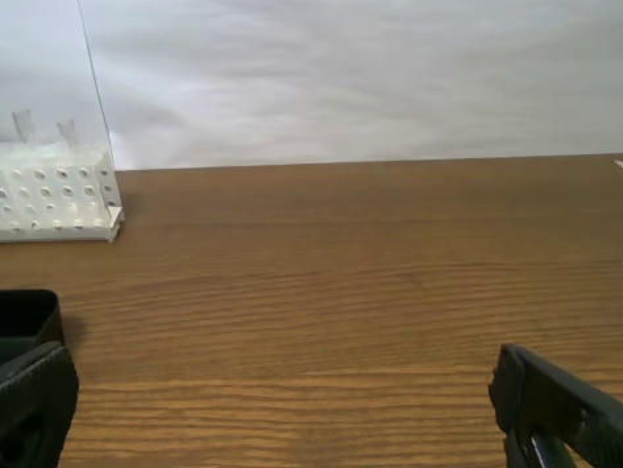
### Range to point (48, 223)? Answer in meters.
0.433 m

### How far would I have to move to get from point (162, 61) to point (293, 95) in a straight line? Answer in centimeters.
17.3 cm

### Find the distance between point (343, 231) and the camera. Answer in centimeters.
47.4 cm

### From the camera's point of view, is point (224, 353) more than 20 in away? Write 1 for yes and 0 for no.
0

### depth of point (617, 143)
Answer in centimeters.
67.2 cm

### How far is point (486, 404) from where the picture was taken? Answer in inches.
11.4 in

